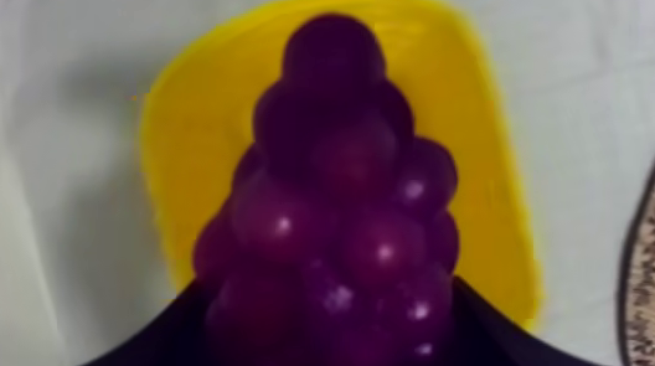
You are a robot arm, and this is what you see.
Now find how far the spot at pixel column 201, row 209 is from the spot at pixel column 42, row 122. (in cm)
22.0 centimetres.
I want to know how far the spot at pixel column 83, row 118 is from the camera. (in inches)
15.0 inches.
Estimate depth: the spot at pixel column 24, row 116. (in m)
0.390 metres.
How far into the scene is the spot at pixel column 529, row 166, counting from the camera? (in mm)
337 millimetres.
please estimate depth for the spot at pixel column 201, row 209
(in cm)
29.5 centimetres.
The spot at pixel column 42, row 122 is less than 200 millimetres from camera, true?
No.
